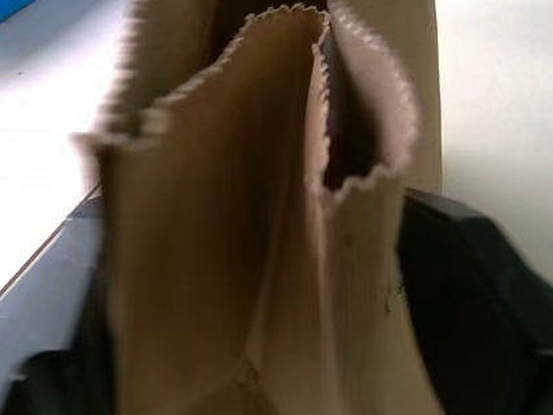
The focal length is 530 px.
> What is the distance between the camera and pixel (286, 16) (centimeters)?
approx. 8.0cm
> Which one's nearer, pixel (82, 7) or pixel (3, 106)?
pixel (3, 106)
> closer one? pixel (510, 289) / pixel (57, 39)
pixel (510, 289)
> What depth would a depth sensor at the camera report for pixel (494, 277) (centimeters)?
approx. 7.2cm
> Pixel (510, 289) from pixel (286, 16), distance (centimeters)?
approx. 4.9cm
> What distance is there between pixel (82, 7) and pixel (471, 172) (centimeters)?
approx. 30.0cm
